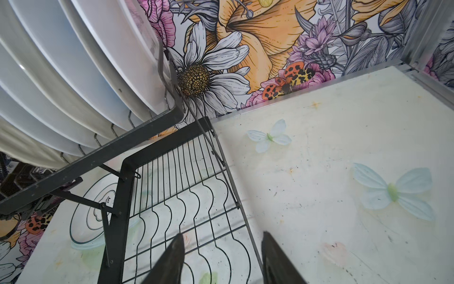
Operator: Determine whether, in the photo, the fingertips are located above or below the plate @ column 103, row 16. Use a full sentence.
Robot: The fingertips appear below the plate @ column 103, row 16 in the photo.
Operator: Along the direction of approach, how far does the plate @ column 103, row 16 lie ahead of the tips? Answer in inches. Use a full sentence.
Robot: For the fingertips to be even with the plate @ column 103, row 16, the arm must advance 3.7 in.
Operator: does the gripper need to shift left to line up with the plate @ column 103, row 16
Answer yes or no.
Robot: yes
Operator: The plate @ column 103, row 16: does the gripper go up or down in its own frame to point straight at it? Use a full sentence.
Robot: To aim directly at the plate @ column 103, row 16, the end effector must shift, in its own frame, up.
